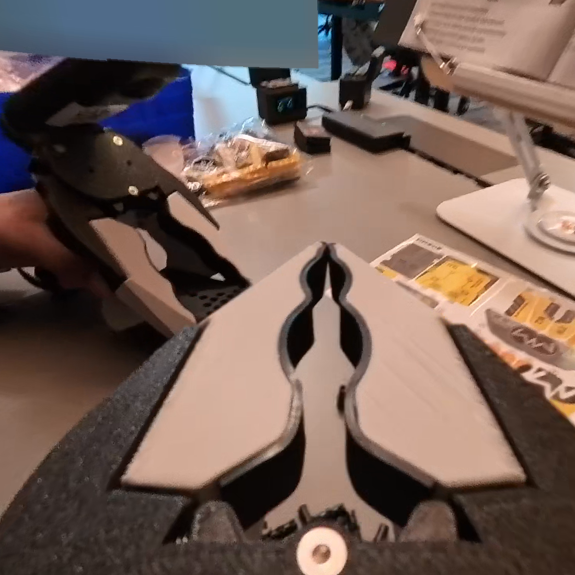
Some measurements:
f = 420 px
Estimate how far from the lens point (x=245, y=408) is.
[1] 26.2 centimeters
[2] 14.3 centimeters
[3] 7.8 centimeters
[4] 4.2 centimeters
Answer: [3] 7.8 centimeters
Determine the distance from point (x=574, y=152) to point (x=430, y=381).
[1] 446.0 centimeters
[2] 247.7 centimeters
Answer: [2] 247.7 centimeters
In this picture, how far from the camera is point (x=230, y=486)?
[1] 6.6 centimeters
[2] 3.3 centimeters
[3] 1.6 centimeters
[4] 0.8 centimeters
Answer: [1] 6.6 centimeters
